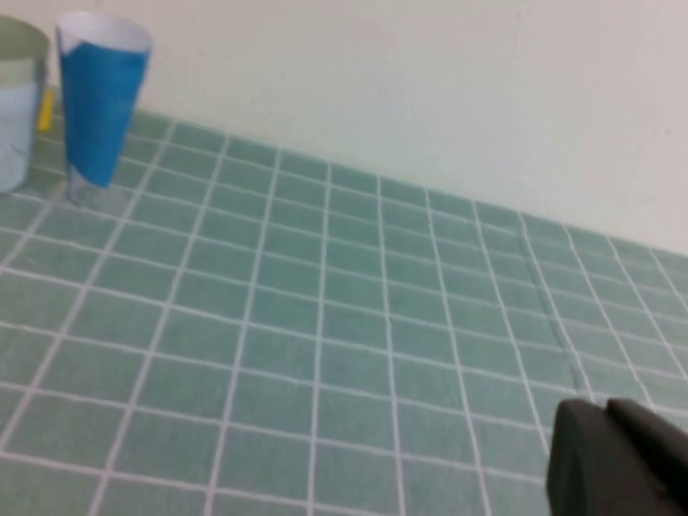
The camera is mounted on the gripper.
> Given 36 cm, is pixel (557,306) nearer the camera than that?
No.
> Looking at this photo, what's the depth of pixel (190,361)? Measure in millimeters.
376 mm.
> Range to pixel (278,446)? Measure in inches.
13.7 in.
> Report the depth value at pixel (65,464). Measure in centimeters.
30.3 cm.
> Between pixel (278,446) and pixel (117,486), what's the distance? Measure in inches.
3.3 in.
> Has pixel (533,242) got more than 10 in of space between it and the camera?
Yes.
